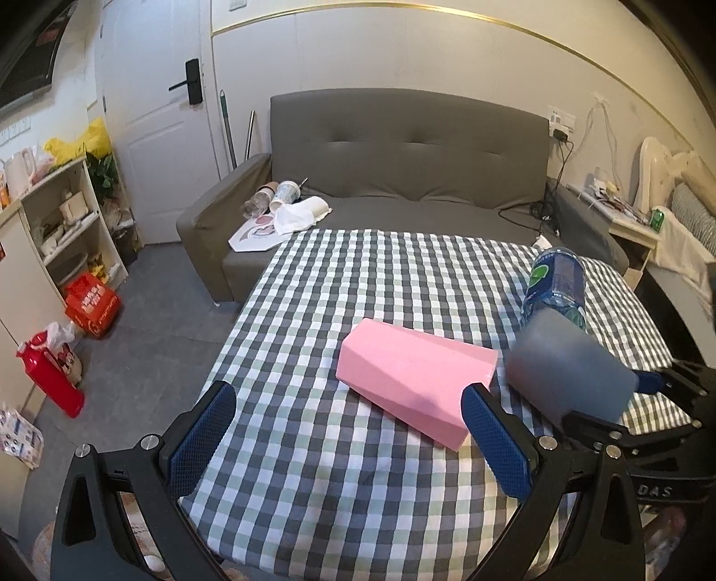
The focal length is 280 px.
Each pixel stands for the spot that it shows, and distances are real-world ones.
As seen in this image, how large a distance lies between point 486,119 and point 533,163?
10.52 inches

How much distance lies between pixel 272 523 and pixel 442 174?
110.8cm

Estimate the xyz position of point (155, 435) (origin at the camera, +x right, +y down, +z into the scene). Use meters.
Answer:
(-0.060, 0.040, 0.063)

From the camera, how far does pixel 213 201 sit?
0.73m

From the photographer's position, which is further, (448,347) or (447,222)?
(447,222)

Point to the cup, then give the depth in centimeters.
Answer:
(568, 362), 13.4 centimeters

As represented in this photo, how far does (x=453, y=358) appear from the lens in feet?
0.48

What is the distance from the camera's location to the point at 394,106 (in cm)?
81.7

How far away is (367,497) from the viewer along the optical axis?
141 mm

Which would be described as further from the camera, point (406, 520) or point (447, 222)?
point (447, 222)

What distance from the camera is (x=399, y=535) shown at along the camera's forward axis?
0.393 feet

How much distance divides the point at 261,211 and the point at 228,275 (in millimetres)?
274

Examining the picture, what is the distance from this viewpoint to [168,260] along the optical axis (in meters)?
1.34

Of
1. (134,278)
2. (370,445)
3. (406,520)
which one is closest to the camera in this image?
(406,520)

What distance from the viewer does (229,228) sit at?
81.4 centimetres

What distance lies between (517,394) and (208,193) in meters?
0.95

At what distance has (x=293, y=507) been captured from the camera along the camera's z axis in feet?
0.45

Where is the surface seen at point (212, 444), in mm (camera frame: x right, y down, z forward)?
(-48, 49, 81)
